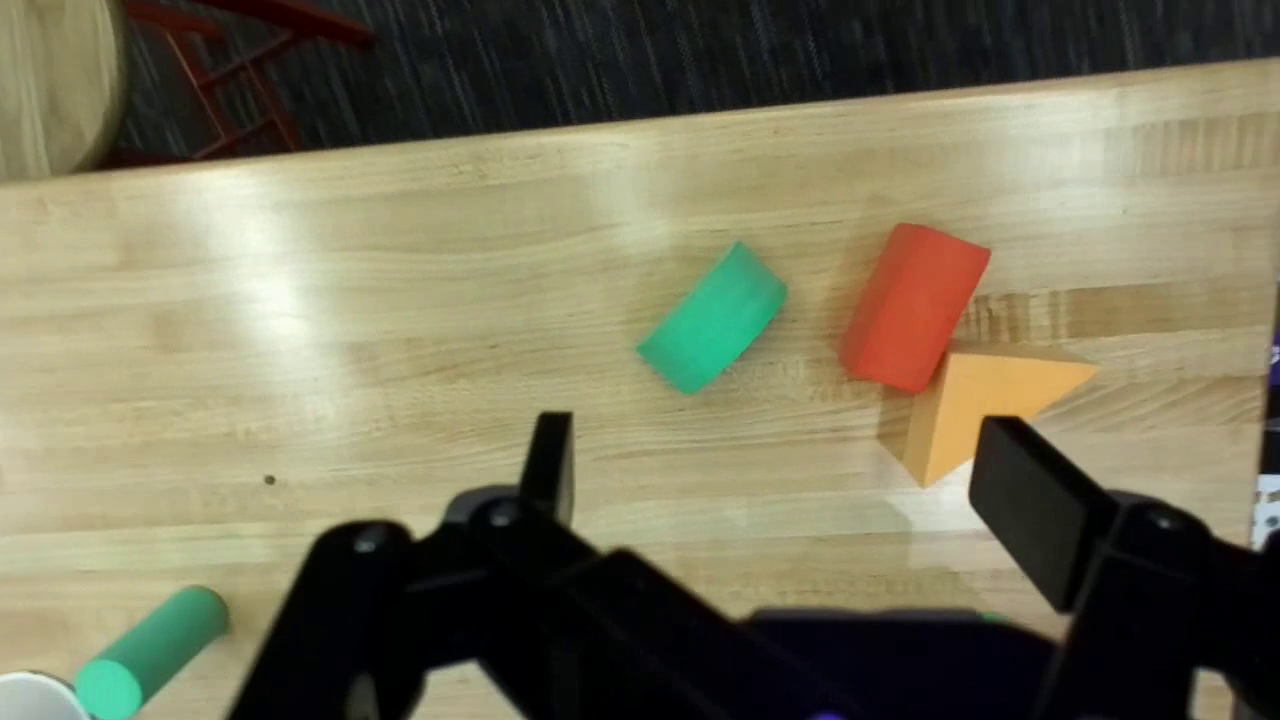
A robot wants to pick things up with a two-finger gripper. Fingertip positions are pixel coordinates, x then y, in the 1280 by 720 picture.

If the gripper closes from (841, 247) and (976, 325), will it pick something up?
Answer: Yes

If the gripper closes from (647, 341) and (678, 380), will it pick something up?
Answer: No

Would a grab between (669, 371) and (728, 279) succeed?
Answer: No

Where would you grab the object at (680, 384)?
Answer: [[668, 276], [750, 355]]

